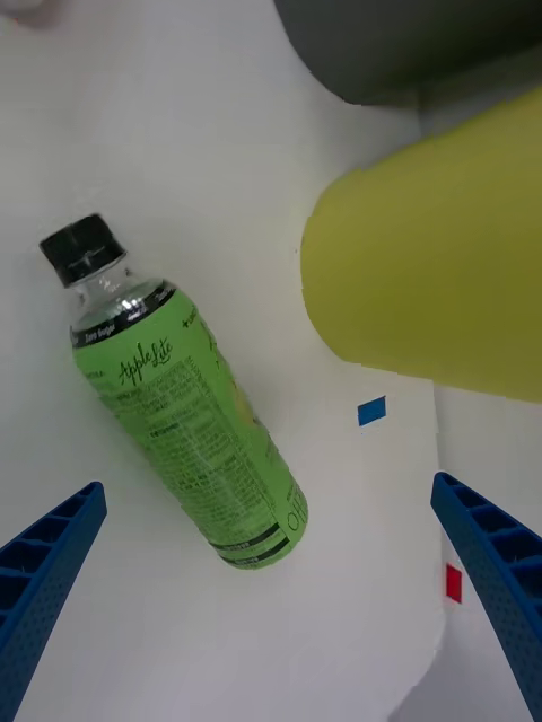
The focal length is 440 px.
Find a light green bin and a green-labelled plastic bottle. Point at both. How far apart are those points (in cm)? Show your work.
Light green bin: at (453, 283), depth ≈ 22.5 cm
Green-labelled plastic bottle: at (186, 429), depth ≈ 20.8 cm
Offset across the image ≈ 15.0 cm
Depth offset = 22.5 - 20.8 = 1.7 cm
Total distance = sqrt(offset across the image^2 + depth offset^2) = sqrt(15.0^2 + 1.7^2) = 15.1 cm
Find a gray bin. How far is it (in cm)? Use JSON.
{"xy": [395, 45], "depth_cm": 26.8}
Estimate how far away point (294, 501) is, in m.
0.254
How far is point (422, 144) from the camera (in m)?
0.262
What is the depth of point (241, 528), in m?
0.236
